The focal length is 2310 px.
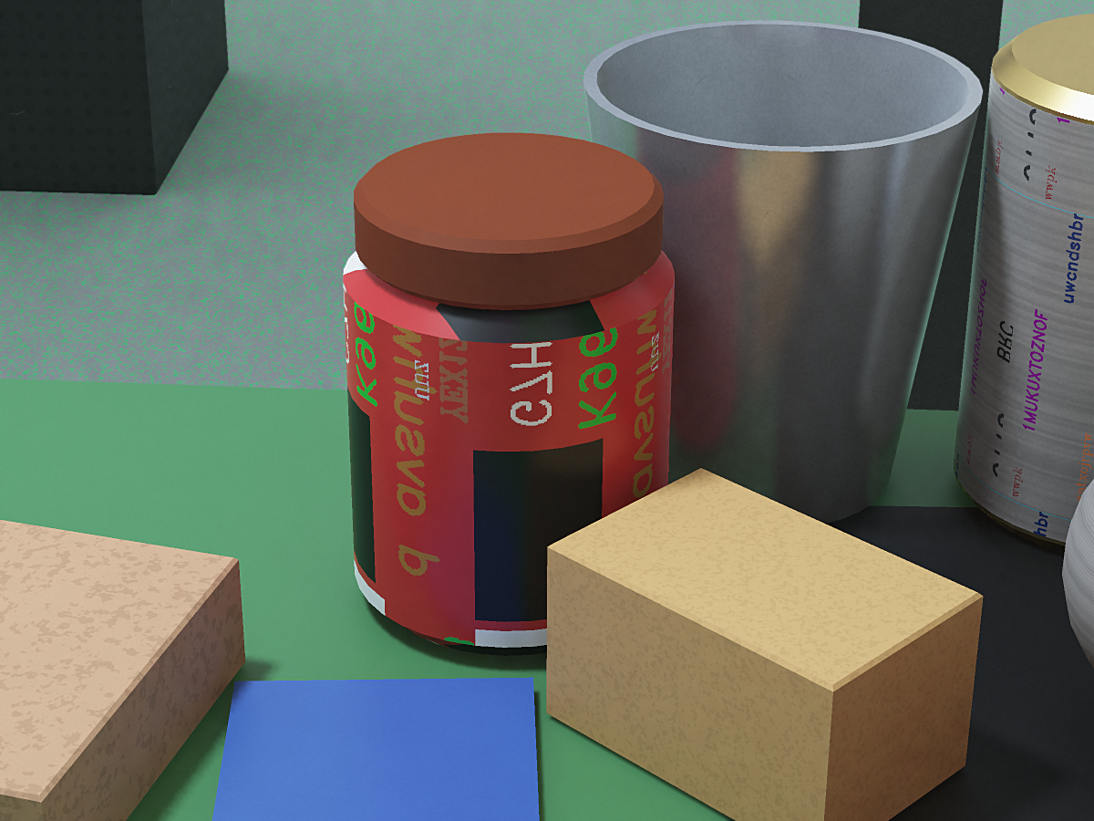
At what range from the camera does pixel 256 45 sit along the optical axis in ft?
10.835

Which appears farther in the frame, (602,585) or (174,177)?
(174,177)

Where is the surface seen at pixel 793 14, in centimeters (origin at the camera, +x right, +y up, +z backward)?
(36.7, 59.0, -344.3)

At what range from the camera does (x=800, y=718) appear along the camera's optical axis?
421mm

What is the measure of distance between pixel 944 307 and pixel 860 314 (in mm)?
1480

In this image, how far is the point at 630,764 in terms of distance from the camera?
462 mm

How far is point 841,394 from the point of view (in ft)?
1.726

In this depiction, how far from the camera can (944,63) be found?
54.2 centimetres

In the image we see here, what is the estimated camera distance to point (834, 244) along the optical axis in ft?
1.645

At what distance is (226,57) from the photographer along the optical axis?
3.175 meters

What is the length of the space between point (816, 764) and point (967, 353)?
0.501 ft

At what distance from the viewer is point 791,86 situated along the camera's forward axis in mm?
570

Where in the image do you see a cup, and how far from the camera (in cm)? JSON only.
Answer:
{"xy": [792, 238], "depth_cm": 50.0}

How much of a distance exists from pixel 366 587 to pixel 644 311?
9.1cm

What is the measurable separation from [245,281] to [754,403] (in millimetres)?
2079

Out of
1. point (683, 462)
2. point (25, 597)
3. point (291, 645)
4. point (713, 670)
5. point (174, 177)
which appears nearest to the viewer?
point (713, 670)

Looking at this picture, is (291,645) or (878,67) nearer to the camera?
(291,645)

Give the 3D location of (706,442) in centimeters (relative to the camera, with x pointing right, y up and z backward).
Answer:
(3.7, -0.7, -53.6)
